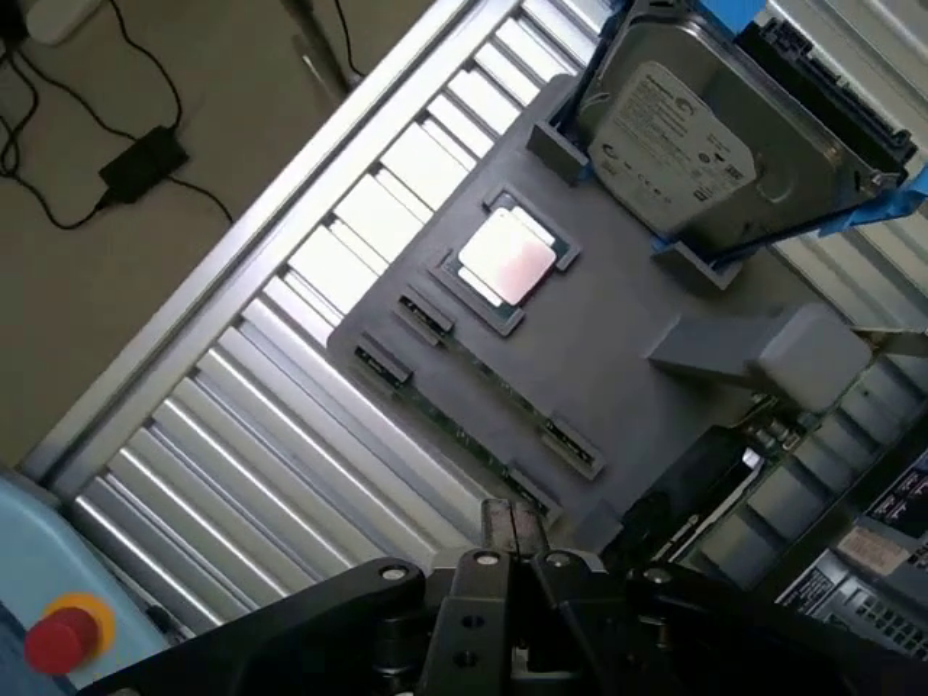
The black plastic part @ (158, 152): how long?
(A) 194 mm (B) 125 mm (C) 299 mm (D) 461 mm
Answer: (A) 194 mm
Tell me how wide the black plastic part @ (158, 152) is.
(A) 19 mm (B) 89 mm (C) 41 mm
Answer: (B) 89 mm
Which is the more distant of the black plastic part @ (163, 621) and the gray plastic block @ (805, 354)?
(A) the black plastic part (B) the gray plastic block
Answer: (A) the black plastic part
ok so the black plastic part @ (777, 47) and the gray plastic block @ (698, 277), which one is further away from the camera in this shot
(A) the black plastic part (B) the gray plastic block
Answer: (B) the gray plastic block
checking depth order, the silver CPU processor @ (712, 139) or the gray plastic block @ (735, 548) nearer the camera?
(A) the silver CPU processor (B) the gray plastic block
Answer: (A) the silver CPU processor
